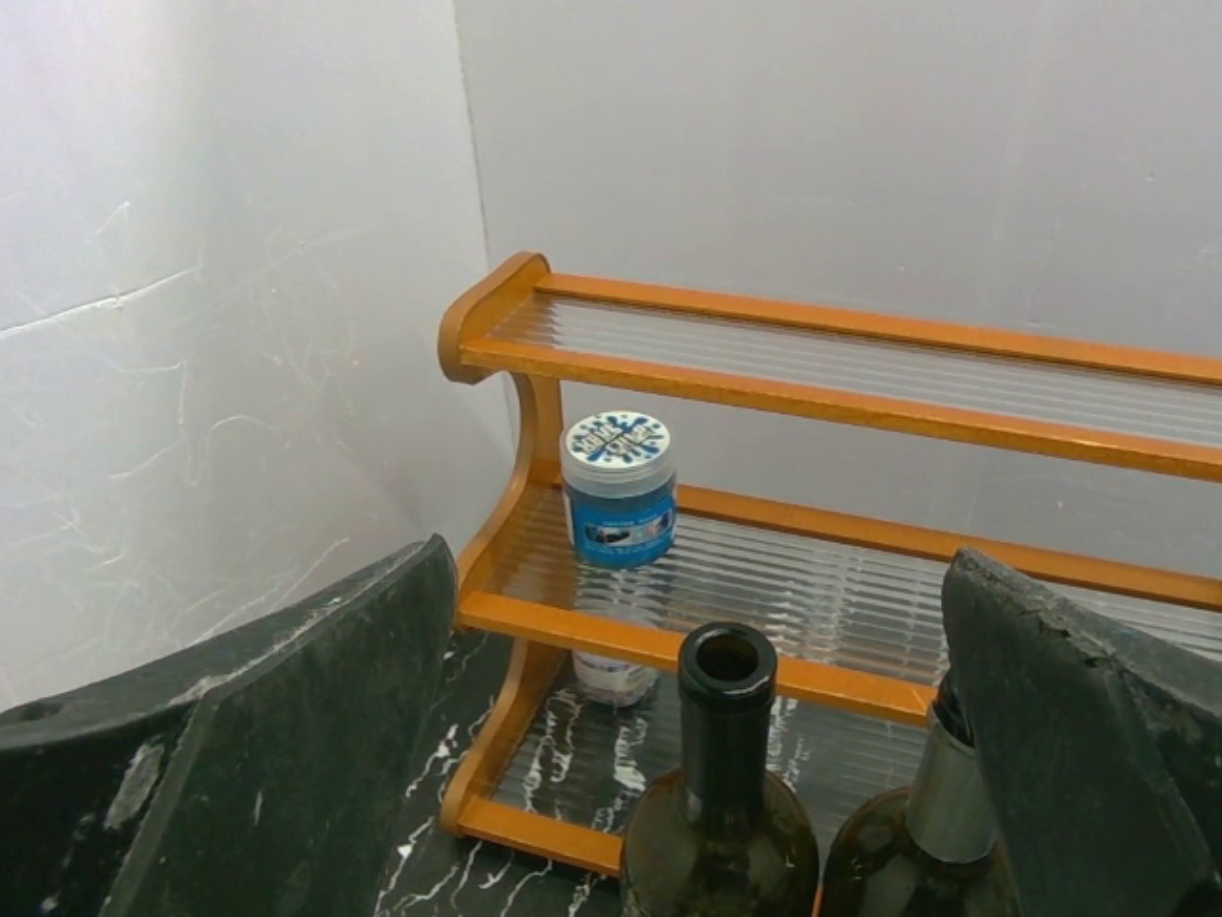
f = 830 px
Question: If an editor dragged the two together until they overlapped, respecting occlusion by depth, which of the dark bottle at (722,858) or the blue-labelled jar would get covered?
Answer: the blue-labelled jar

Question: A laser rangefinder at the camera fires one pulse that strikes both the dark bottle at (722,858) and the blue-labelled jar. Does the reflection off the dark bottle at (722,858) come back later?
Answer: no

